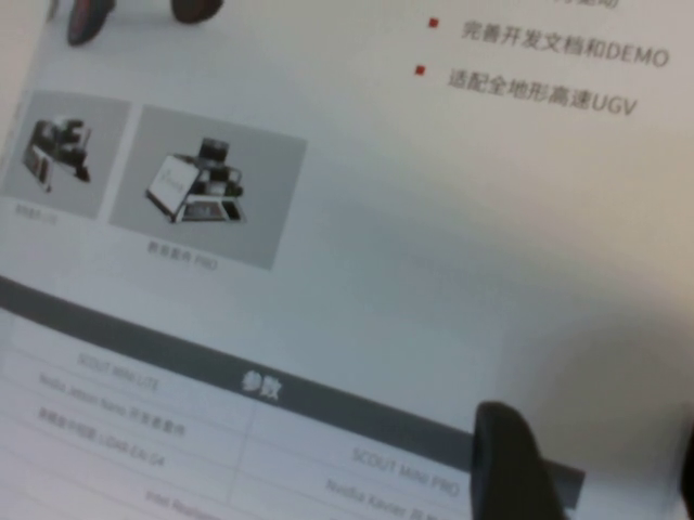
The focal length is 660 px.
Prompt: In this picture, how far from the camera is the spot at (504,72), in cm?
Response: 13.3cm.

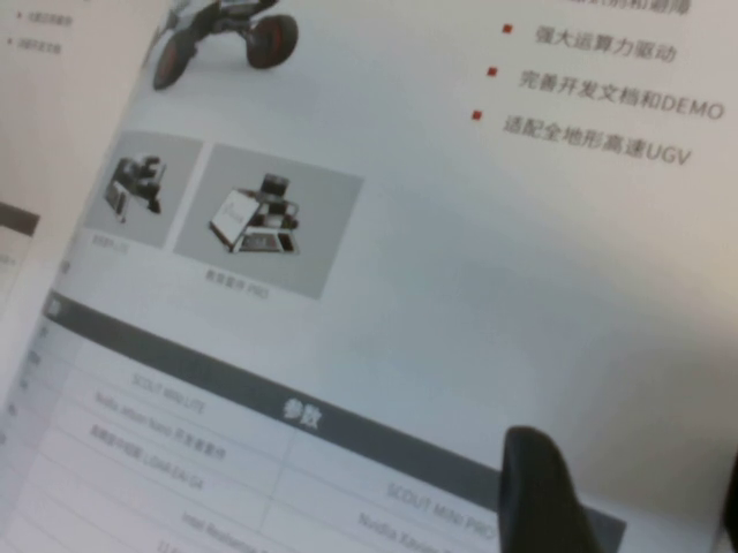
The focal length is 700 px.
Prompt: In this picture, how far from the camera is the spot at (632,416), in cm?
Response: 12.4cm.

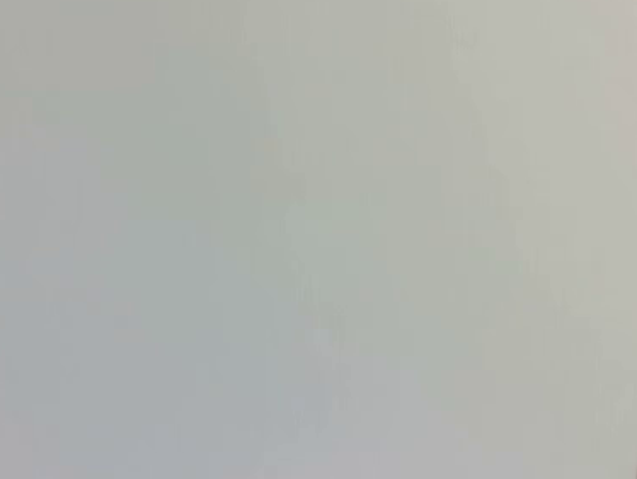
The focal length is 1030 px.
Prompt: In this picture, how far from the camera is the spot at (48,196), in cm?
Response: 36.9cm.

